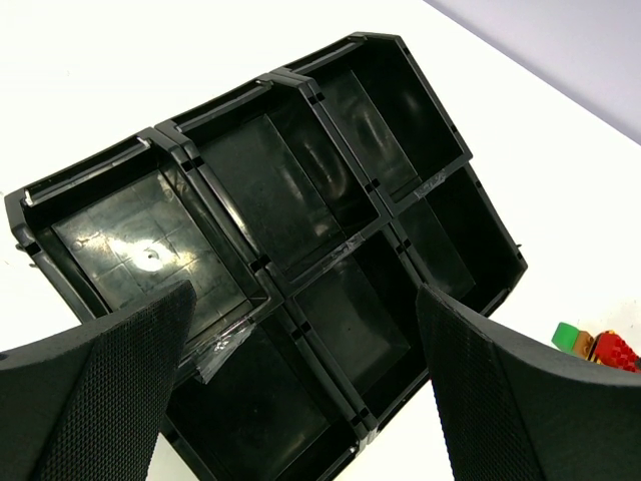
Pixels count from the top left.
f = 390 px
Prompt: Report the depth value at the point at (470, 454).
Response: ~9.4 cm.

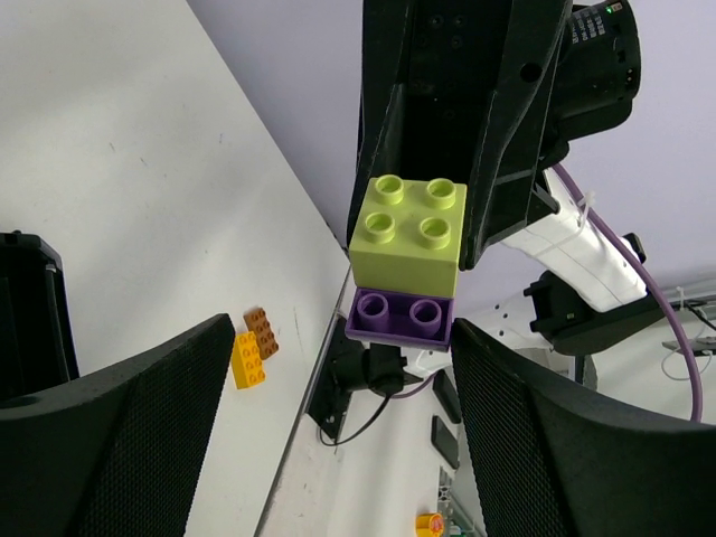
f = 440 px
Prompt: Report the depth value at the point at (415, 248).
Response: ~12.2 cm.

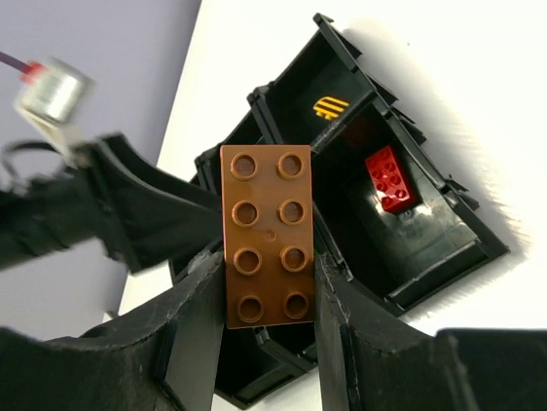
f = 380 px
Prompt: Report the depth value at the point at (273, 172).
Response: ~13.2 cm.

